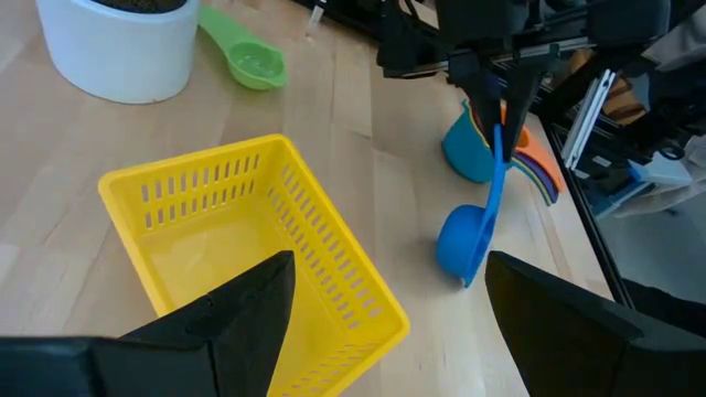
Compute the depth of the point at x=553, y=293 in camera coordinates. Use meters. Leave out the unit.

0.076

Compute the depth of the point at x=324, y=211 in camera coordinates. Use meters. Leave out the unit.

0.230

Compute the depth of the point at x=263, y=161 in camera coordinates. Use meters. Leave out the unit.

0.245

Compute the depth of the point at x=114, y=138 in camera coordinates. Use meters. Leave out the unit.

0.248

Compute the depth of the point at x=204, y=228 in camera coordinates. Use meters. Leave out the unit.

0.242

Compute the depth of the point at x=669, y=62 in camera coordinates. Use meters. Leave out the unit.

0.971

